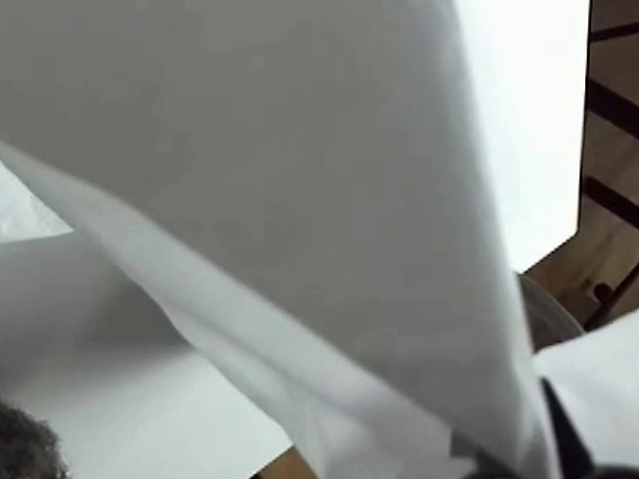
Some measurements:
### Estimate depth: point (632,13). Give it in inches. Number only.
84.5

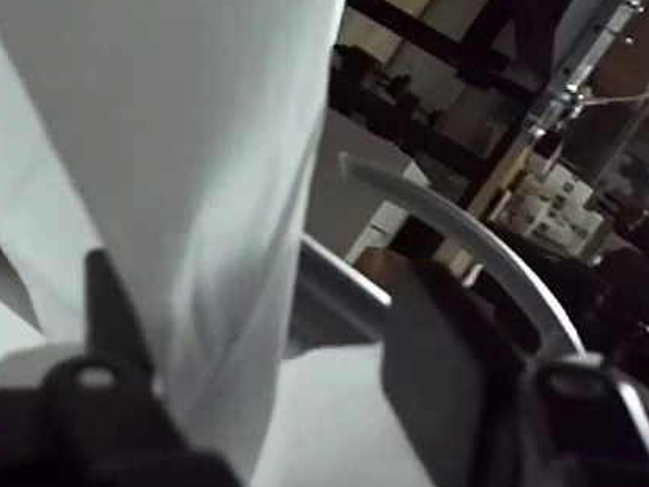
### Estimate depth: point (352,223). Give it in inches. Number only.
94.7

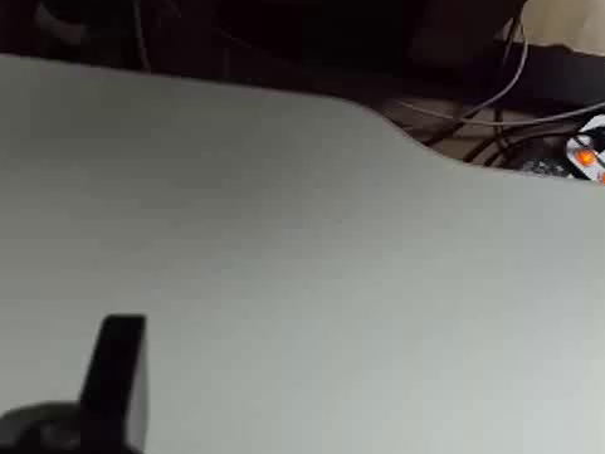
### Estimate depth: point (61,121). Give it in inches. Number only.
22.8

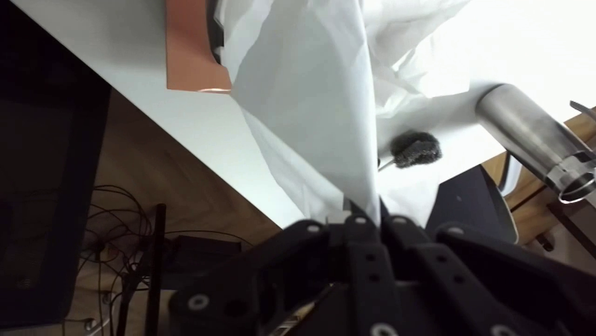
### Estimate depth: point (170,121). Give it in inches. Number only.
21.8

